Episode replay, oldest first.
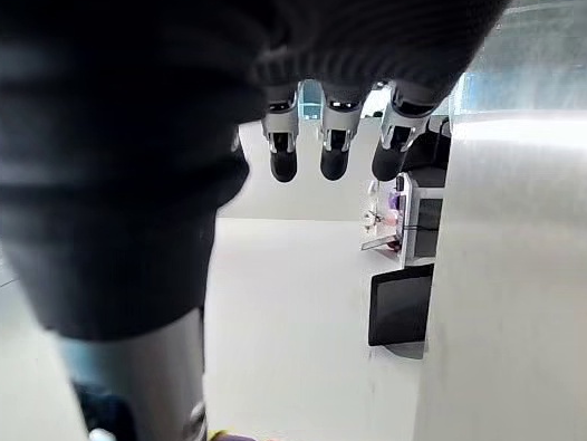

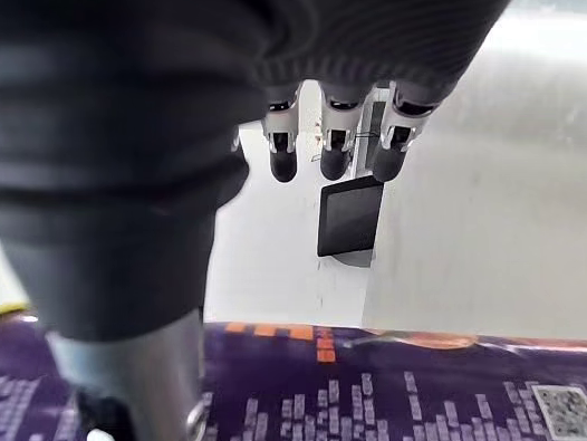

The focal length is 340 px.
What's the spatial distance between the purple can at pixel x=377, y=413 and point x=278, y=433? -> Close to 2.5 cm.
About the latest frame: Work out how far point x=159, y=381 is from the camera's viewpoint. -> 6.1 cm.
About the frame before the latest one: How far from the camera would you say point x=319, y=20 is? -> I'd say 6.5 cm.
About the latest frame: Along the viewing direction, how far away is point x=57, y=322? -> Close to 5.4 cm.
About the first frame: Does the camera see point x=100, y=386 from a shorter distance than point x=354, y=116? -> yes
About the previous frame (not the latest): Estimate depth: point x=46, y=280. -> It's roughly 5.2 cm from the lens.
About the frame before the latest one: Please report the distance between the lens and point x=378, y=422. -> I'd say 86.2 cm.
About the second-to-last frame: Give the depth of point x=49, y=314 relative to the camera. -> Maybe 5.5 cm.
